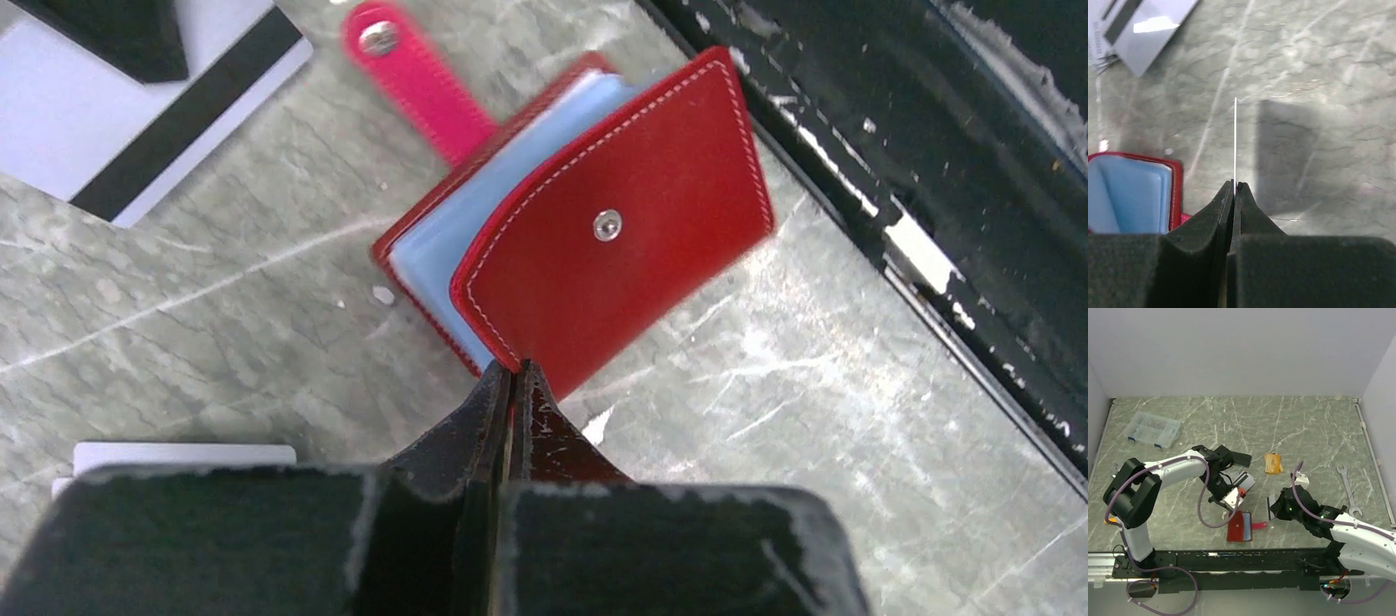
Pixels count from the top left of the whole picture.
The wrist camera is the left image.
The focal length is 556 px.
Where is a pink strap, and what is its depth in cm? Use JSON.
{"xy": [418, 84], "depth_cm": 18.8}
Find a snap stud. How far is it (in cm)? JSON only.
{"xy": [608, 226], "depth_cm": 14.3}
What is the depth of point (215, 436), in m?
0.197
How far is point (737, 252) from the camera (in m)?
0.168
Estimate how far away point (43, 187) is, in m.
0.155
